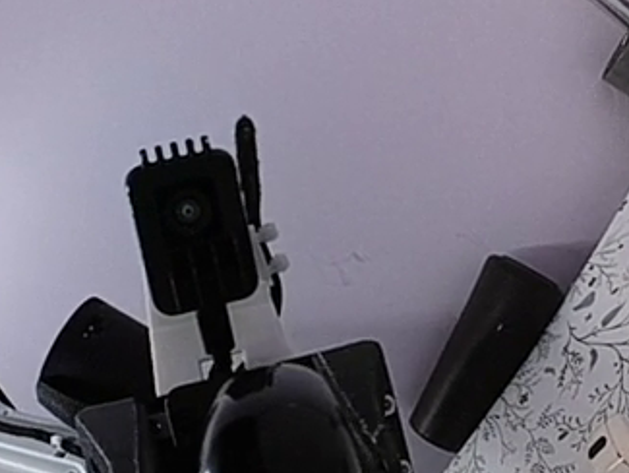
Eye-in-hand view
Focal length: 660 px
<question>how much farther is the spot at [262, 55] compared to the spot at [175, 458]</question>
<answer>The gap is 51.9 cm.</answer>
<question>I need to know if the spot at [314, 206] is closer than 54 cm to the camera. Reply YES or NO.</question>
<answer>NO</answer>
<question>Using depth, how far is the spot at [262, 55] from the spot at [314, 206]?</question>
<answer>Approximately 17.8 cm.</answer>
